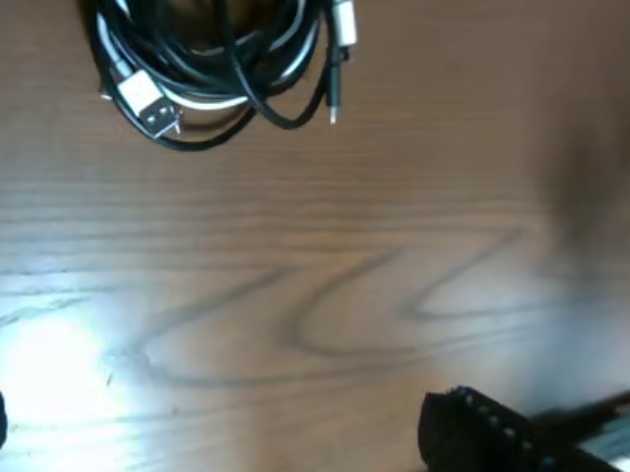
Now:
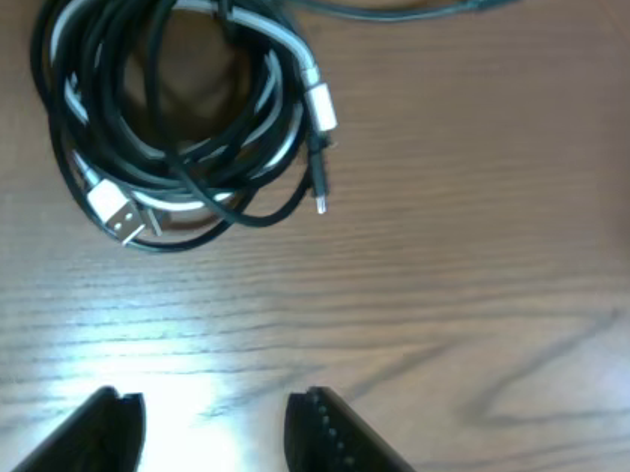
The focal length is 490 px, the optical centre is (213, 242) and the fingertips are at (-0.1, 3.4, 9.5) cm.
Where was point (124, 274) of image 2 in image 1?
[135, 170]
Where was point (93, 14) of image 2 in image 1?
out of view
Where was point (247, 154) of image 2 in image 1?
[268, 62]
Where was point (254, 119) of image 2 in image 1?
[278, 28]
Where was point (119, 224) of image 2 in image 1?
[152, 118]
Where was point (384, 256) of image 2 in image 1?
[357, 171]
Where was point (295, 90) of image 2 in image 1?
[322, 3]
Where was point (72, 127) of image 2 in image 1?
[120, 14]
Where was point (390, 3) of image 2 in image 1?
out of view
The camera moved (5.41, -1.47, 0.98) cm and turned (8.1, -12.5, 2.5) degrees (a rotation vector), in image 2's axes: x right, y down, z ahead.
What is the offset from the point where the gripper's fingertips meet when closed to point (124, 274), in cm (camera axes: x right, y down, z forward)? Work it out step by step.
Same point in image 1: (135, 170)
Lens distortion: small
Without the rotation = (135, 170) rotated by (-8.1, 12.5, -2.5) degrees = (241, 242)
Shift in x = 241 - 124 = 117 px
Pixels from centre = 241 - 213 = 28 px
Depth = (focal length * move right - pixels from centre * move ahead) / shift = (490 * 5.41 - 28 * 0.98) / 117 = (2650.9 - 27.44) / 117 = 2623.46 / 117 = 22.4 cm
Right of the camera = (x - centre x) * depth / focal length = (124 - 213) * 22.4 / 490 = -4.1 cm
Down from the camera = (y - centre y) * depth / focal length = (274 - 242) * 22.4 / 490 = 1.5 cm
From the fingertips = (right, down, depth) - fingertips = (-4.1, 1.5, 22.4) - (-0.1, 3.4, 9.5) = (-4.0, -1.9, 12.9) cm
Is that point where the fingertips would close? no
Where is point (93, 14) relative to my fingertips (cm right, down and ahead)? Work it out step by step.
Same point in image 1: out of view, so can't triangulate
Depth: about 18.7 cm
Right of the camera = (x - centre x) * depth / focal length = (93 - 213) * 18.7 / 490 = -4.6 cm
Down from the camera = (y - centre y) * depth / focal length = (14 - 242) * 18.7 / 490 = -8.7 cm
From the fingertips = (right, down, depth) - fingertips = (-4.6, -8.7, 18.7) - (-0.1, 3.4, 9.5) = (-4.5, -12.1, 9.2) cm
Is that point where the fingertips would close? no
